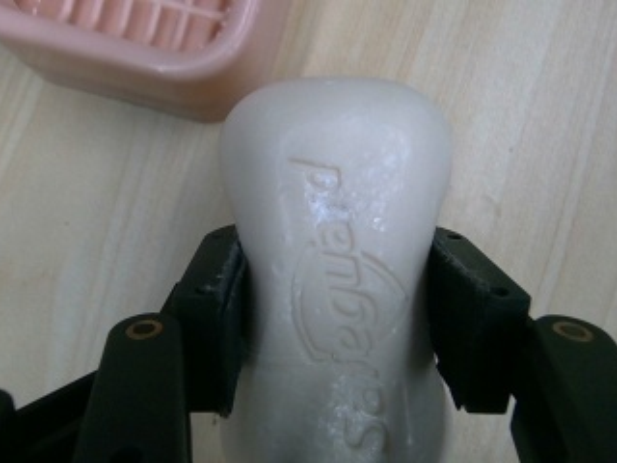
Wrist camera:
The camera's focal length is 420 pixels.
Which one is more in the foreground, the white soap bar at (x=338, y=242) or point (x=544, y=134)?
the white soap bar at (x=338, y=242)
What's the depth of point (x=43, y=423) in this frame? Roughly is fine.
~6 cm
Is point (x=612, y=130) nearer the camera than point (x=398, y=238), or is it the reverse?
point (x=398, y=238)
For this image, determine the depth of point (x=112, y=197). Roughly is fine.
~14 cm
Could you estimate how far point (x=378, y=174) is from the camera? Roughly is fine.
~8 cm
